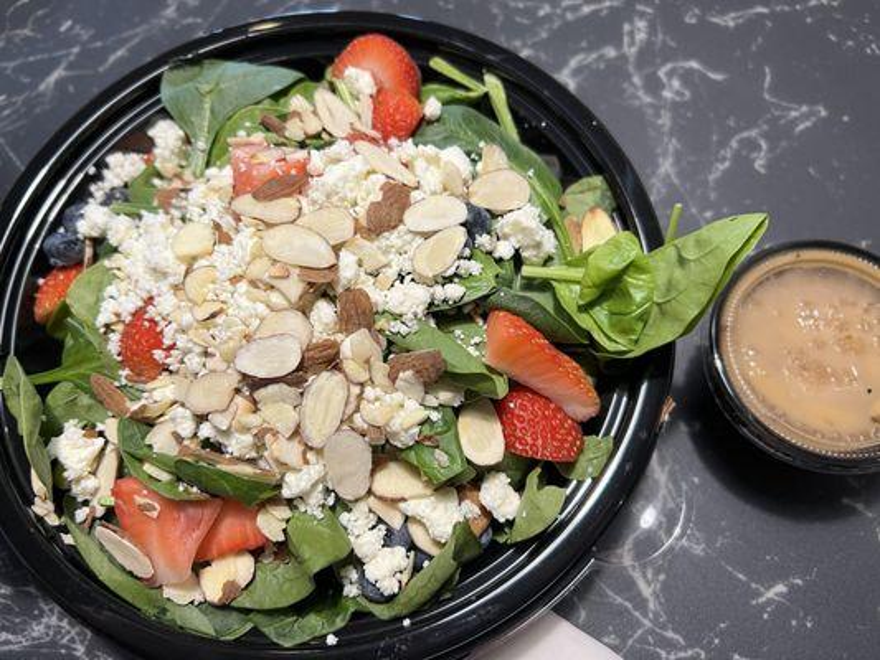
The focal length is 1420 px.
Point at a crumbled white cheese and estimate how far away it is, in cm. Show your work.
Pixel: (436, 512)
Edge pixels: (400, 504), (463, 518)
Size in the image = √((463 − 400)² + (518 − 504)²) = 65 px
Real size ≈ 1.8 cm
Distance from the camera = focal length × real size ÷ size in the image = 1420 × 1.8 ÷ 65 = 39.3 cm
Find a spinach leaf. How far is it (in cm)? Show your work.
Pixel: (154, 596)
Edge pixels: (65, 523), (235, 637)
Size in the image = √((235 − 65)² + (637 − 523)²) = 205 px
Real size ≈ 5.9 cm
Distance from the camera = focal length × real size ÷ size in the image = 1420 × 5.9 ÷ 205 = 40.9 cm
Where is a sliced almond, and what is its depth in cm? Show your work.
Pixel: (322, 406)
Edge pixels: (311, 446), (334, 372)
Size in the image = √((334 − 311)² + (446 − 372)²) = 77 px
Real size ≈ 2.1 cm
Distance from the camera = focal length × real size ÷ size in the image = 1420 × 2.1 ÷ 77 = 38.7 cm
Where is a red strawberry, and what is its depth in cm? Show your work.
Pixel: (539, 365)
Edge pixels: (487, 322), (598, 411)
Size in the image = √((598 − 487)² + (411 − 322)²) = 142 px
Real size ≈ 3.9 cm
Distance from the camera = focal length × real size ÷ size in the image = 1420 × 3.9 ÷ 142 = 39.0 cm
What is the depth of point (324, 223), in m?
0.395
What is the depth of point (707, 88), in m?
0.516
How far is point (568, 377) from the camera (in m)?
0.398
